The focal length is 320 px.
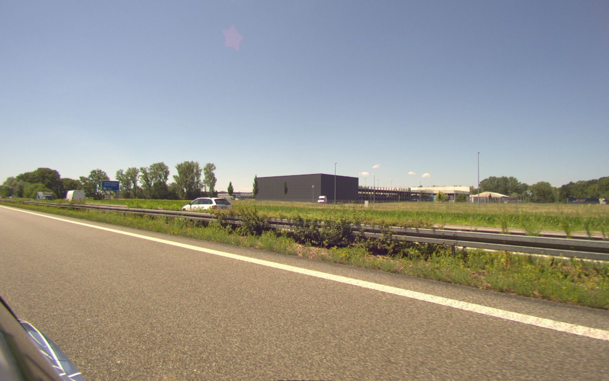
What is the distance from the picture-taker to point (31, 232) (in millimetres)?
13563

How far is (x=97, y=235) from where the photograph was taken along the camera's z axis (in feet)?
39.3

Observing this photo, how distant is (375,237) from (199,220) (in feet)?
26.8

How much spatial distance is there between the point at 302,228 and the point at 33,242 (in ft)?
28.5

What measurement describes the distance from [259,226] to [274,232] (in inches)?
37.9

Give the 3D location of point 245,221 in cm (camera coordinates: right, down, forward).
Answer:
(-186, 107, 1083)

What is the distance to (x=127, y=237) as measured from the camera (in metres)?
11.4

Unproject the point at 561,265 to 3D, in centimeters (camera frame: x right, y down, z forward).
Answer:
(469, 133, 567)

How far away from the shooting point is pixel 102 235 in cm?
1195

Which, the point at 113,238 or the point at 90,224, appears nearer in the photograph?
the point at 113,238

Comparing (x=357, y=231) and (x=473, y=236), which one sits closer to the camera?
(x=473, y=236)

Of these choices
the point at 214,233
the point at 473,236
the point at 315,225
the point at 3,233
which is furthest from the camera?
the point at 3,233

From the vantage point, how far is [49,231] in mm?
13391

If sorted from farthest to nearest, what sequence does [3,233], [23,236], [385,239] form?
[3,233] → [23,236] → [385,239]

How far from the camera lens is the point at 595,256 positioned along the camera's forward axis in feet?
17.0

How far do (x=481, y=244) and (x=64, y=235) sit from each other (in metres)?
14.0

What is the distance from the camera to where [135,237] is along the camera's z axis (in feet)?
37.5

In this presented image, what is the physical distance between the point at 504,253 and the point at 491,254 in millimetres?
422

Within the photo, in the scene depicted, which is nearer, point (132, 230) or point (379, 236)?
point (379, 236)

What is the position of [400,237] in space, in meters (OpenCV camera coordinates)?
(2.35, 1.09, 7.41)

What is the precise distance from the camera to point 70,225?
16441mm

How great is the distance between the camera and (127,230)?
13.6 m

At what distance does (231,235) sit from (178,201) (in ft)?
13.9
